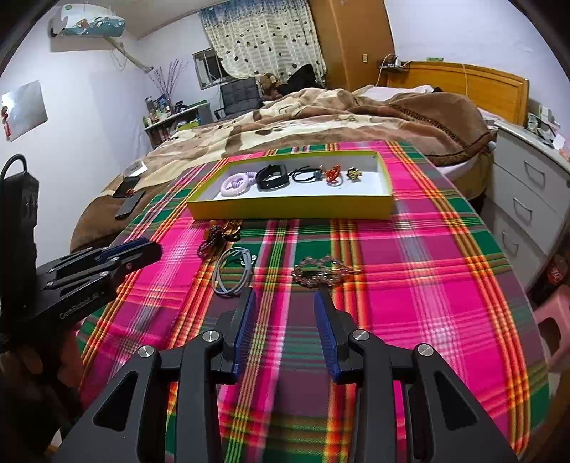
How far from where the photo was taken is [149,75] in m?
1.812

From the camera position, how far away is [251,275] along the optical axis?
213mm

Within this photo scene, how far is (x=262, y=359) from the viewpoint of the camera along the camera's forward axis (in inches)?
5.70

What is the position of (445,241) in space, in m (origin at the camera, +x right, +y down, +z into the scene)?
(0.176, 0.003, 0.192)

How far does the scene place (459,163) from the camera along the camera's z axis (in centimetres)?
51.9

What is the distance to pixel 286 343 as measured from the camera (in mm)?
153

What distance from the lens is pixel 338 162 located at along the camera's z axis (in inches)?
13.70

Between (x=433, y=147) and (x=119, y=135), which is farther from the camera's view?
(x=119, y=135)

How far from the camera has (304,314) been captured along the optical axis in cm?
17.0

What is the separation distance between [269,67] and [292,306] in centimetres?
280.5

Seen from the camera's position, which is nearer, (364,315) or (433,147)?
(364,315)

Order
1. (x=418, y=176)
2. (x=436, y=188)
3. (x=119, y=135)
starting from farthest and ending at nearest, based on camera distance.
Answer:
(x=119, y=135), (x=418, y=176), (x=436, y=188)

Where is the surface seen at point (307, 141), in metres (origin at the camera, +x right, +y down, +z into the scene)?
(0.084, -0.338, 0.705)

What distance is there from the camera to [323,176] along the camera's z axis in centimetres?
34.0

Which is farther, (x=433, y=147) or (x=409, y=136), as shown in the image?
(x=409, y=136)

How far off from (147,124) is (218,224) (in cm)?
261.5

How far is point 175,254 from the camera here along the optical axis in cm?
26.4

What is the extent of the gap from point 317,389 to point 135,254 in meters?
0.173

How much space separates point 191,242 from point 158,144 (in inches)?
102.23

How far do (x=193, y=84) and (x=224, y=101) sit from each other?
0.527 m

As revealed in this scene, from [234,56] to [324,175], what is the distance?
2.652m

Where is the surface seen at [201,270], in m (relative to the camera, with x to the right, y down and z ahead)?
(-0.091, 0.035, 0.230)

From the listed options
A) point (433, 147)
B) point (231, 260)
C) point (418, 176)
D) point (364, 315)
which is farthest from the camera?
point (433, 147)
